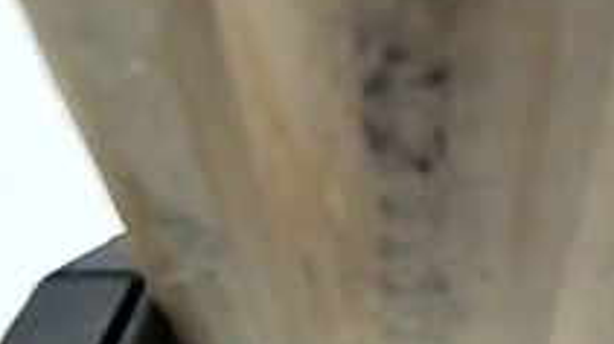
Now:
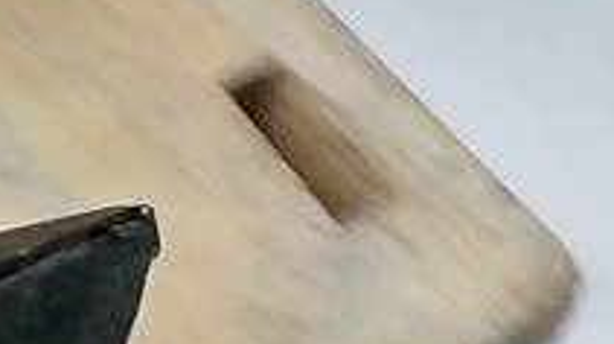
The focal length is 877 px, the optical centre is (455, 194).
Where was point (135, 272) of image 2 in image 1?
on the gripper
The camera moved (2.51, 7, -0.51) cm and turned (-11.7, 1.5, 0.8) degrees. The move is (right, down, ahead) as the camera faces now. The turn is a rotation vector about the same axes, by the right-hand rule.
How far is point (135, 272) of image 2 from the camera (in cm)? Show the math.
Same point in image 1: it moves with the camera, so can't triangulate
Estimated depth ≈ 10.3 cm
